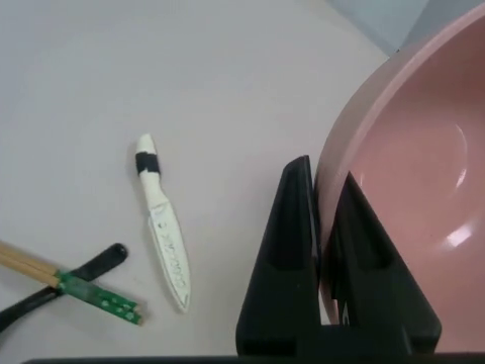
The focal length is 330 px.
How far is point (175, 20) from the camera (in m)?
0.582
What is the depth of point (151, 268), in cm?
30.1
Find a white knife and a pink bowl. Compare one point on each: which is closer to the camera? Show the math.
White knife: pixel (164, 222), depth ≈ 32.6 cm
Pink bowl: pixel (471, 140), depth ≈ 14.8 cm
Comparison: 14.8 < 32.6
Answer: pink bowl
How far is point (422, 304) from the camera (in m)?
0.067
